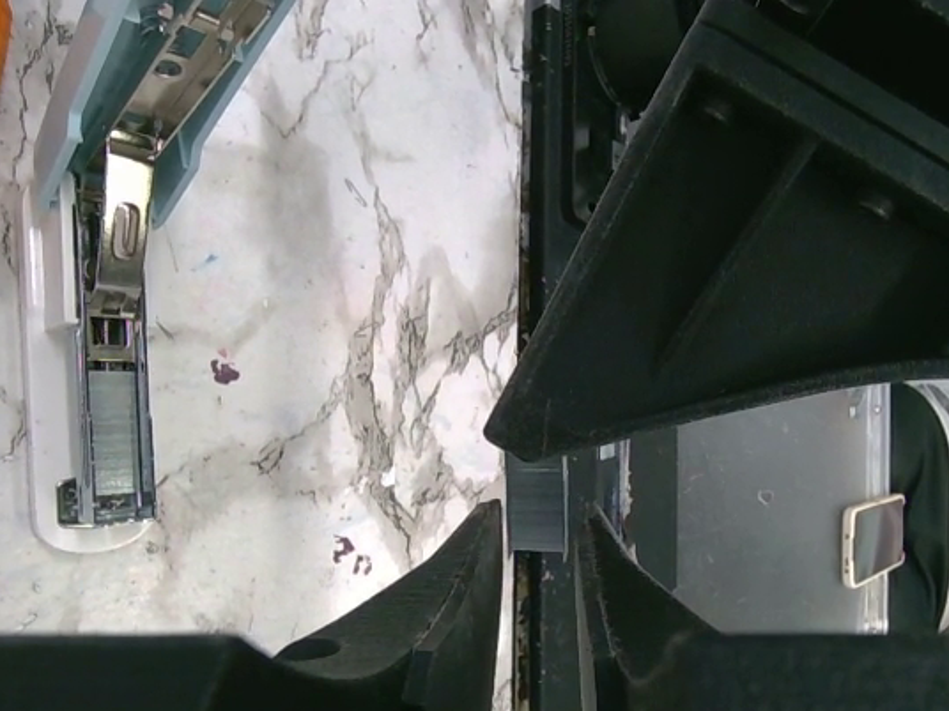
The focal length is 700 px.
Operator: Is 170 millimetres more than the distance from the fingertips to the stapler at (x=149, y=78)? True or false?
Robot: true
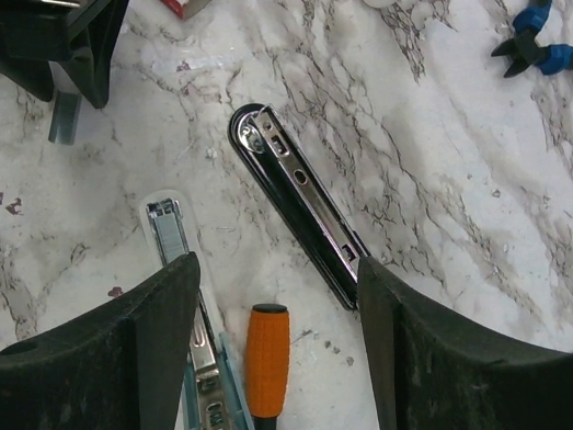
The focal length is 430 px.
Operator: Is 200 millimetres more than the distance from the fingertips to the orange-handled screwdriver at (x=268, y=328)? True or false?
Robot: true
